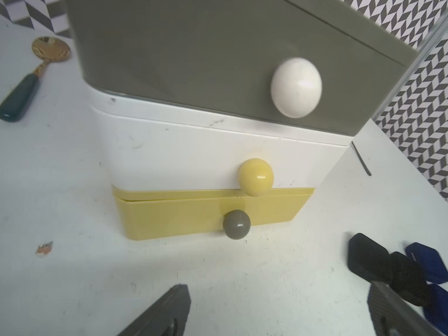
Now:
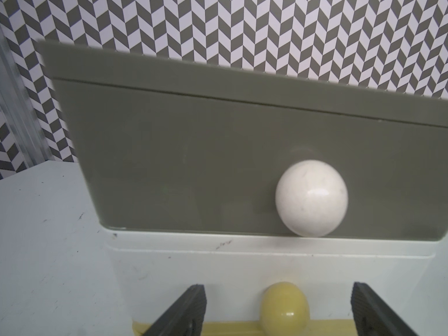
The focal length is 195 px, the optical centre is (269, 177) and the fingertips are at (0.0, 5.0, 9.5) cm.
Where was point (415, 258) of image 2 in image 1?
[338, 147]
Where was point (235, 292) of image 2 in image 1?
[216, 166]
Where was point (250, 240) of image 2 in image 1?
[238, 121]
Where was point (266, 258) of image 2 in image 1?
[247, 138]
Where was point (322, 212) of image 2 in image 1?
[308, 99]
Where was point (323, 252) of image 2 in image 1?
[287, 137]
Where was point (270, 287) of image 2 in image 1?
[246, 161]
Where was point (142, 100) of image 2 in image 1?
out of view
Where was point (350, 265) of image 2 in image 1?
[301, 148]
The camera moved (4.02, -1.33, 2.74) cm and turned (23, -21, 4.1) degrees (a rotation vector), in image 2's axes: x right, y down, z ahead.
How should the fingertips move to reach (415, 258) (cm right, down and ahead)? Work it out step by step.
In image 1: (338, 147)
Lens distortion: small, but non-square pixels can throw off triangulation
Estimated depth ≈ 12.2 cm
Right of the camera ≈ 9.1 cm
Down from the camera ≈ 4.7 cm
Offset = (right, down, depth) - fingertips = (9.1, 4.7, 12.2) - (0.0, 5.0, 9.5) = (9.1, -0.3, 2.7) cm
Would closing now pinch that exact spot? no
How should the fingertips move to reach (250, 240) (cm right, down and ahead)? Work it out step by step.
In image 1: (238, 121)
Lens distortion: small
With the camera's turn undone = (238, 121) rotated by (-23, 21, -4.1) degrees = (310, 201)
Disparity in x = 310 - 250 = 60 px
Pixels from centre = 310 - 269 = 41 px
Depth = (focal length × move right - pixels from centre × move ahead) / disparity = (195 × 4.02 - 41 × 2.74) / 60 = (783.9 - 112.34) / 60 = 671.56 / 60 = 11.2 cm
Right of the camera ≈ -1.1 cm
Down from the camera ≈ 3.4 cm
Offset = (right, down, depth) - fingertips = (-1.1, 3.4, 11.2) - (0.0, 5.0, 9.5) = (-1.1, -1.6, 1.7) cm
Would closing now pinch that exact spot? no
